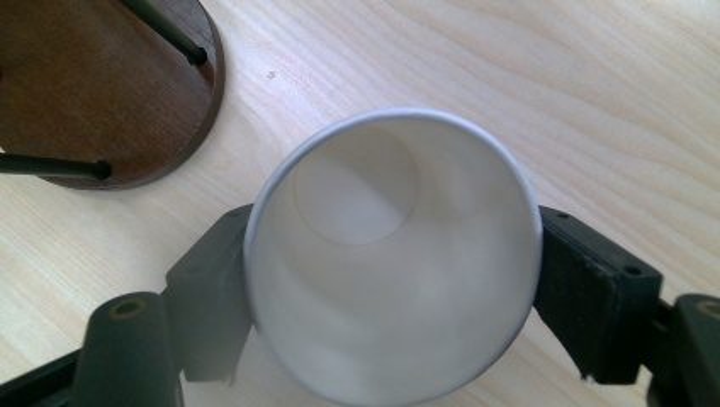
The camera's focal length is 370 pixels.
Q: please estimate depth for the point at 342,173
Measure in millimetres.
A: 150 millimetres
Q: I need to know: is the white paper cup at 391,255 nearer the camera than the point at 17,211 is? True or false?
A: True
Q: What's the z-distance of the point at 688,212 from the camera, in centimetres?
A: 16.5 centimetres
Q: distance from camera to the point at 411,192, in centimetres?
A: 14.8 centimetres
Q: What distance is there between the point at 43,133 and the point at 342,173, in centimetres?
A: 13.1 centimetres
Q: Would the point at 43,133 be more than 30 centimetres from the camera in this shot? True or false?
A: False
